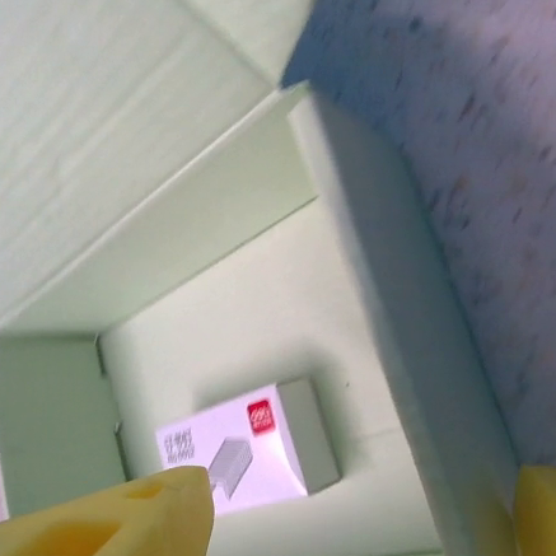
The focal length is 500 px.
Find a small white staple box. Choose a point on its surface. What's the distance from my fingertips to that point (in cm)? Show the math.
Where the fingertips would meet: pixel (361, 490), depth: about 9.3 cm
Small white staple box: pixel (260, 443), depth: about 13.4 cm
Ahead = object depth - fingertip depth = 13.4 - 9.3 = 4.1 cm
Right of the fingertips: about -2.7 cm
Down from the fingertips: about 0.3 cm
Distance = sqrt(ahead^2 + right^2 + down^2) = sqrt(4.1^2 + (-2.7)^2 + 0.3^2) = 4.9 cm
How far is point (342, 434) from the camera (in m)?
0.139
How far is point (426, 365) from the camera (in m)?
0.094
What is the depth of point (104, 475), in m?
0.186
